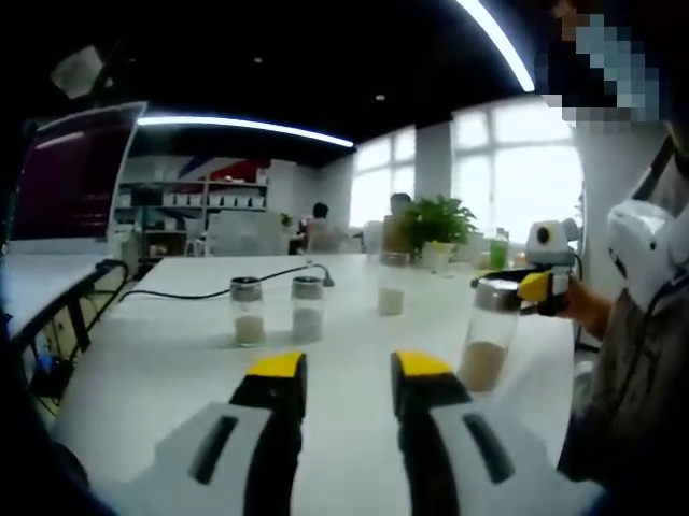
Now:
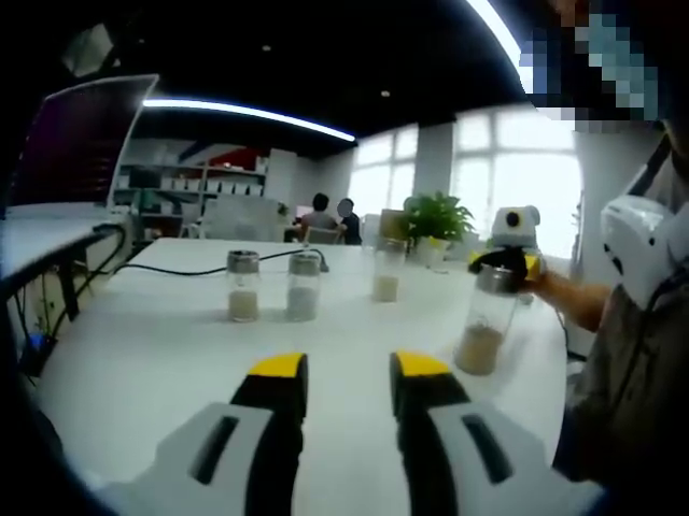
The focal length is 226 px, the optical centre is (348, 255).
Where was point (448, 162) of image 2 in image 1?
[447, 162]
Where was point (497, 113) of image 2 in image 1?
[494, 108]
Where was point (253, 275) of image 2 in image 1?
[256, 302]
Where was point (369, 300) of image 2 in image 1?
[375, 313]
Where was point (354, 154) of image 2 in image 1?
[354, 159]
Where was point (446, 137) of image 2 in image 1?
[444, 136]
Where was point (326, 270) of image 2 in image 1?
[331, 284]
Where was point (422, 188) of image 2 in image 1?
[423, 191]
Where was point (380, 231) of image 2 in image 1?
[384, 238]
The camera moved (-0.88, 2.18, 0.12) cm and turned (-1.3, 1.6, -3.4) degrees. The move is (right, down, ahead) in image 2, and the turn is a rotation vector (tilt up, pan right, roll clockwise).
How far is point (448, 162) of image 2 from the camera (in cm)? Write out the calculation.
Same point in image 1: (447, 162)
Lens distortion: too large to triangulate
Depth by eye ~ 265.1 cm
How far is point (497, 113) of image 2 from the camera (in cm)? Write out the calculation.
Same point in image 1: (494, 108)
Lens distortion: too large to triangulate
Depth by eye ~ 195.6 cm
